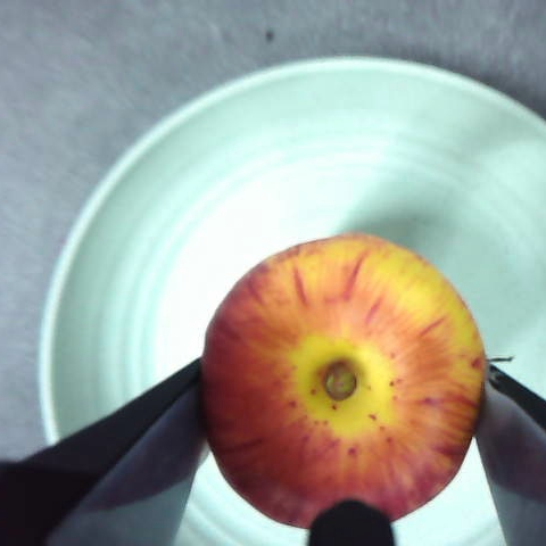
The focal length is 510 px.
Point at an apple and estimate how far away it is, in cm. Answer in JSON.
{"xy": [342, 369], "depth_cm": 10.7}
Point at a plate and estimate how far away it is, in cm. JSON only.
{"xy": [411, 154], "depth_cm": 17.6}
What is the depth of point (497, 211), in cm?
17.4
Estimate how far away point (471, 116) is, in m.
0.164
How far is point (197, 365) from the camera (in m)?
0.120
